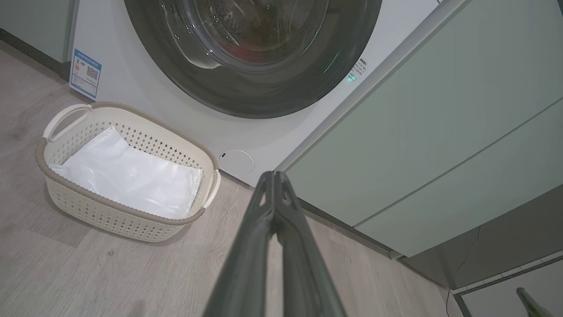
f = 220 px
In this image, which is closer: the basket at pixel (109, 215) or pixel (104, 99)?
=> The basket at pixel (109, 215)
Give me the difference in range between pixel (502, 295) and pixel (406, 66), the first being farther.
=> 24.4 in
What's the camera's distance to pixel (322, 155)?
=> 25.9 in
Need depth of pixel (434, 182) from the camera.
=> 28.5 in
